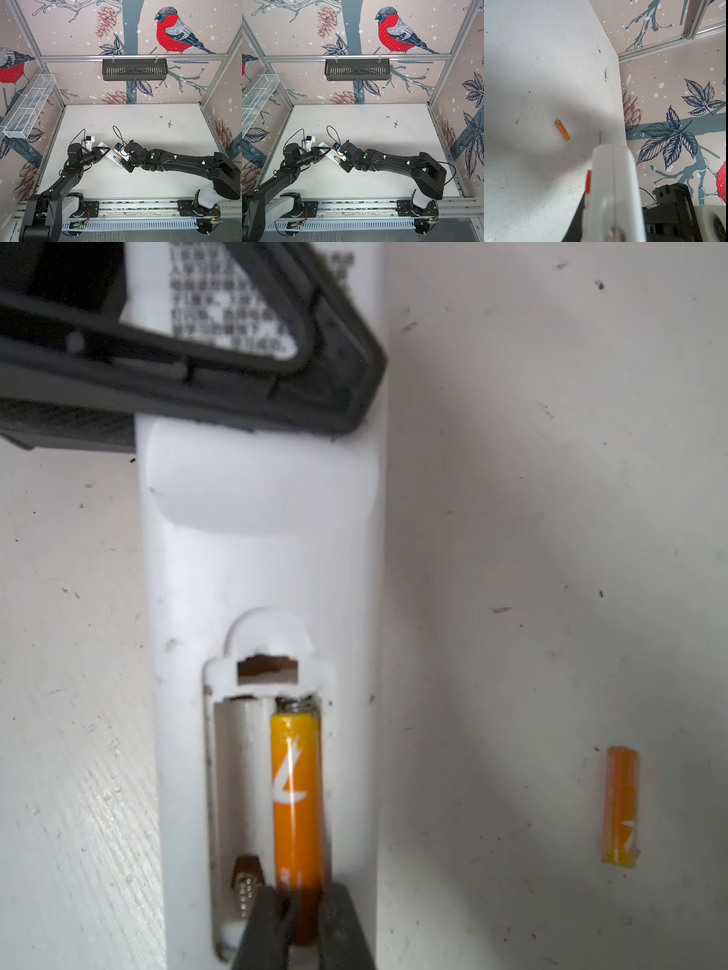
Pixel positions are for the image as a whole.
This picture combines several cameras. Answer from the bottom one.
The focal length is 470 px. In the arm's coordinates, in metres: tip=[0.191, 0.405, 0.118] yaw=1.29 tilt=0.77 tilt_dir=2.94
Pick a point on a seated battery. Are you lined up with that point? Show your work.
Seated battery: pixel (295, 807)
Spot straight below the gripper: (317, 848)
Gap right in the picture ~ 0.001 m
Gap up in the picture ~ 0.018 m
Picture right, in the arm's axes = (cos(yaw), sin(yaw)) = (cos(1.29), sin(1.29)) = (0.277, 0.961)
Picture up, in the arm's axes = (-sin(yaw), cos(yaw)) = (-0.961, 0.277)
Move = gap right * picture right + gap up * picture up = 0.001 * (0.277, 0.961) + 0.018 * (-0.961, 0.277) = (-0.017, 0.006) m
New position = tip + move = (0.191, 0.405) + (-0.017, 0.006) = (0.174, 0.411) m
Length of the move = sqrt((-0.017)**2 + 0.006**2) = 0.018 m
Lined up (within 0.02 m)? 0.018 < 0.02, so yes
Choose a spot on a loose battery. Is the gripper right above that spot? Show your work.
Loose battery: pixel (620, 807)
Spot straight below the gripper: (317, 848)
Gap right in the picture ~ 0.121 m
Gap up in the picture ~ 0.015 m
Picture right, in the arm's axes = (cos(yaw), sin(yaw)) = (cos(1.29), sin(1.29)) = (0.277, 0.961)
Picture up, in the arm's axes = (-sin(yaw), cos(yaw)) = (-0.961, 0.277)
Move = gap right * picture right + gap up * picture up = 0.121 * (0.277, 0.961) + 0.015 * (-0.961, 0.277) = (0.019, 0.120) m
New position = tip + move = (0.191, 0.405) + (0.019, 0.120) = (0.210, 0.525) m
Length of the move = sqrt(0.019**2 + 0.120**2) = 0.121 m
Lined up (within 0.02 m)? 0.121 >= 0.02, so no
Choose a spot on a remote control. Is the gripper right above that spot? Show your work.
Remote control: pixel (257, 532)
Spot straight below the gripper: (317, 848)
Gap right in the picture ~ -0.005 m
Gap up in the picture ~ 0.064 m
Picture right, in the arm's axes = (cos(yaw), sin(yaw)) = (cos(1.29), sin(1.29)) = (0.277, 0.961)
Picture up, in the arm's axes = (-sin(yaw), cos(yaw)) = (-0.961, 0.277)
Move = gap right * picture right + gap up * picture up = -0.005 * (0.277, 0.961) + 0.064 * (-0.961, 0.277) = (-0.063, 0.013) m
New position = tip + move = (0.191, 0.405) + (-0.063, 0.013) = (0.128, 0.418) m
Length of the move = sqrt((-0.063)**2 + 0.013**2) = 0.064 m
Lined up (within 0.02 m)? 0.064 >= 0.02, so no
